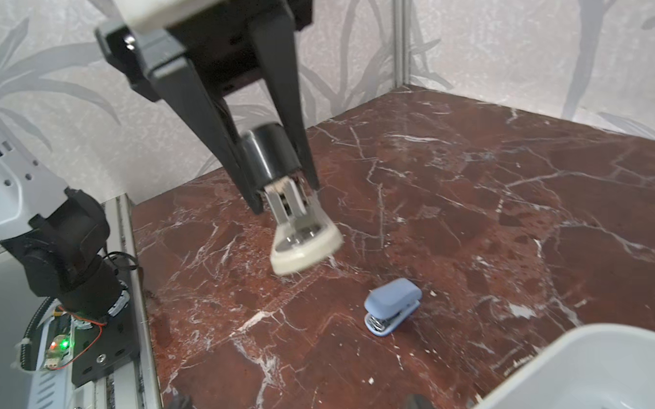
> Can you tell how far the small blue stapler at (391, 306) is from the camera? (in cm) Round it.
31 cm
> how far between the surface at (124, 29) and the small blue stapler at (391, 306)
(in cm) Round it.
28 cm
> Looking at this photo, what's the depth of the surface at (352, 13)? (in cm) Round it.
78 cm
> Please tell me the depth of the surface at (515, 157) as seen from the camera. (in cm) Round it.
54 cm
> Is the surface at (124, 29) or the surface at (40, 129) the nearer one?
the surface at (124, 29)
